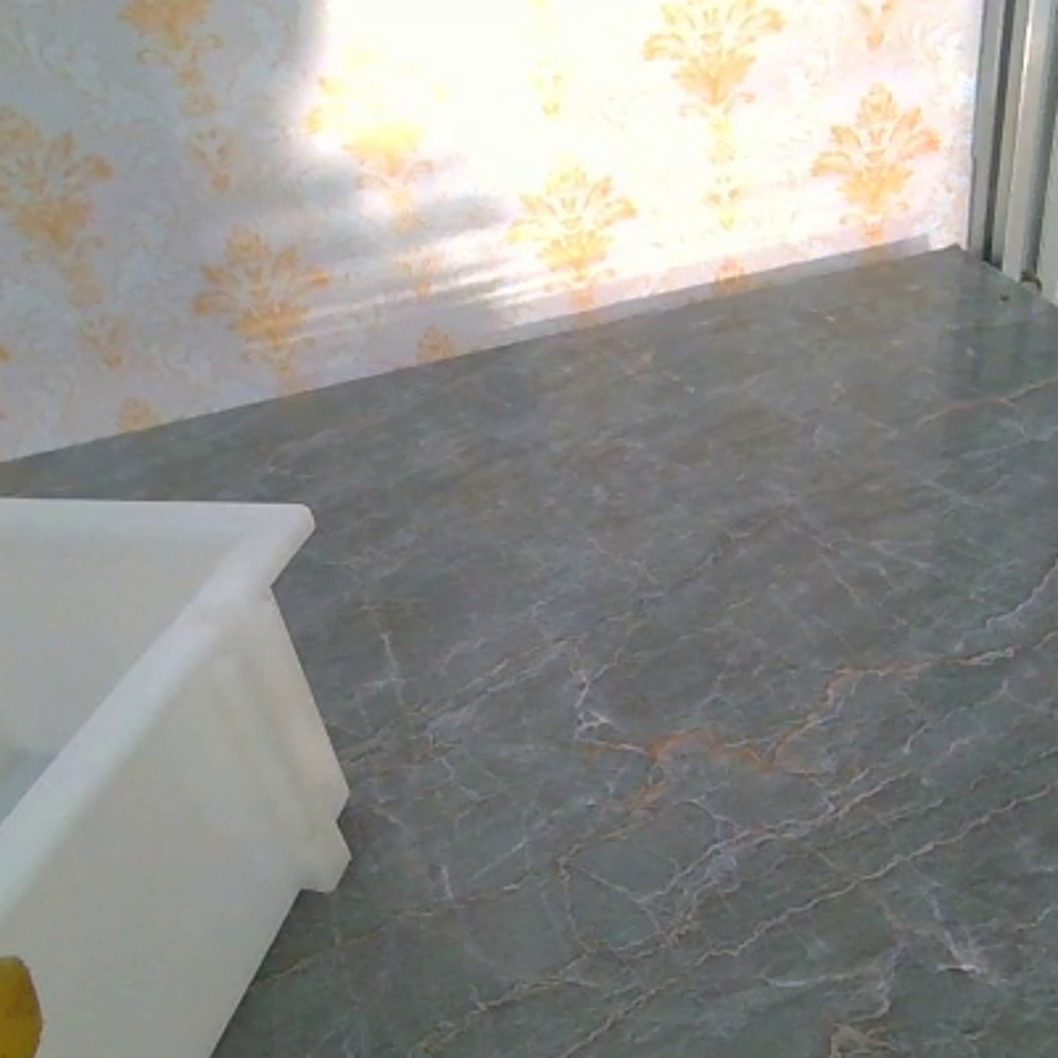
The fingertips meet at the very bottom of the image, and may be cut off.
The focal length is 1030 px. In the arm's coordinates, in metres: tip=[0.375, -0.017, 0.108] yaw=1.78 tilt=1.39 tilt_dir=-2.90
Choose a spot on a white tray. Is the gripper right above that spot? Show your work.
White tray: at (43, 684)
Spot straight below the gripper: below the image
Gap right in the image ≈ -0.136 m
Gap up in the image ≈ 0.137 m
Image right, in the arm's axes = (cos(yaw), sin(yaw)) = (cos(1.78), sin(1.78)) = (-0.208, 0.978)
Image up, in the arm's axes = (-sin(yaw), cos(yaw)) = (-0.978, -0.208)
Move = gap right · image right + gap up · image up = -0.136 · (-0.208, 0.978) + 0.137 · (-0.978, -0.208) = (-0.106, -0.162) m
New position = tip + move = (0.375, -0.017) + (-0.106, -0.162) = (0.269, -0.179) m
Length of the move = √((-0.106)² + (-0.162)²) = 0.194 m
Lined up (within 0.02 m)? 0.194 ≥ 0.02, so no
